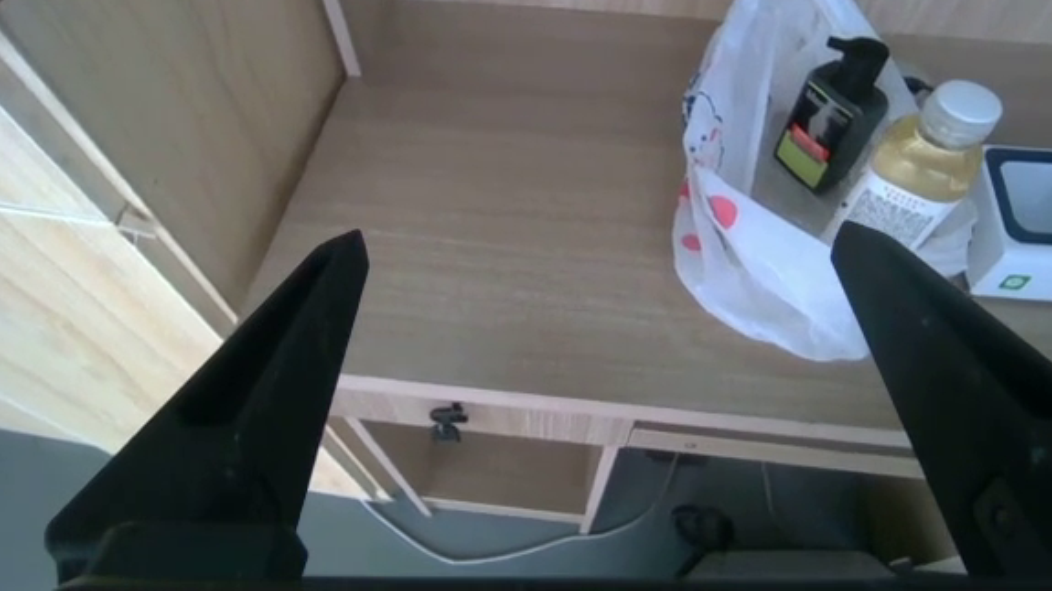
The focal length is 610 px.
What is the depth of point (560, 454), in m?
0.991
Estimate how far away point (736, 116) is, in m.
0.489
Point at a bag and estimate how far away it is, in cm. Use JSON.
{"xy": [754, 269], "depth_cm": 43.5}
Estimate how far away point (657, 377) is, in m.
0.439
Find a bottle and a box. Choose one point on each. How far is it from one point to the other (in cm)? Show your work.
Bottle: at (840, 108), depth ≈ 47.4 cm
Box: at (1047, 255), depth ≈ 44.4 cm
Offset across the image ≈ 17.8 cm
Depth offset = 47.4 - 44.4 = 3.0 cm
Distance = √(offset across the image² + depth offset²) = √(17.8² + 3.0²) = 18.1 cm
